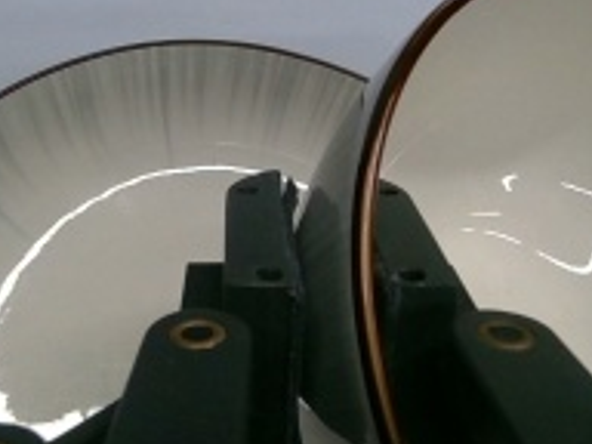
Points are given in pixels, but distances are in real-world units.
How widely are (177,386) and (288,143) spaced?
13.8 centimetres

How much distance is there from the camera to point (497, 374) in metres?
0.07

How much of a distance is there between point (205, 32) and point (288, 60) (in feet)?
0.16

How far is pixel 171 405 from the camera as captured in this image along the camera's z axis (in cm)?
6.1

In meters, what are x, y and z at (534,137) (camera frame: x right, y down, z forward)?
(0.046, -0.016, 0.132)

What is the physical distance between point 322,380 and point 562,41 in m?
0.07

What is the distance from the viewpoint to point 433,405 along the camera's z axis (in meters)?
0.08

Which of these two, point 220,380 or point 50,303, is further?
point 50,303

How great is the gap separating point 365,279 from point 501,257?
0.09 m

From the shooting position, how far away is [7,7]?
20.3 centimetres

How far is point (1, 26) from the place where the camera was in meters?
0.20

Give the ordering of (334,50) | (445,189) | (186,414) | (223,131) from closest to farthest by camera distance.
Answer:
(186,414) → (445,189) → (223,131) → (334,50)

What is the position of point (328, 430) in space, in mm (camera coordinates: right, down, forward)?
(4, 24, 79)

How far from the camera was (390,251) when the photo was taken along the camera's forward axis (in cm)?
8.0

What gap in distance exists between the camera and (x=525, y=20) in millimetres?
102

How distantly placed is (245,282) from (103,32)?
16.1cm

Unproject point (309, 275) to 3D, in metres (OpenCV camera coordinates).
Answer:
(0.002, 0.007, 0.085)

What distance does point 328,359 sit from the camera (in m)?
0.08

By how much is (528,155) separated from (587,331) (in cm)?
4.3

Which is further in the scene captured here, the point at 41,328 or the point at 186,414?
the point at 41,328

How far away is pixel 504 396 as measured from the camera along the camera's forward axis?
6.3 cm

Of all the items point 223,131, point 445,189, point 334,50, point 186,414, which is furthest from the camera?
point 334,50

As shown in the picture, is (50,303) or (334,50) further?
(334,50)
